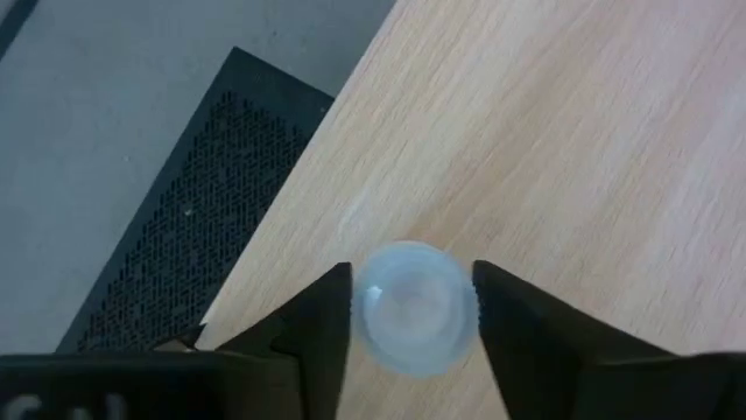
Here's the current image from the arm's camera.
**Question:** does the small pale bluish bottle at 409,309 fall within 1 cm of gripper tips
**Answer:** no

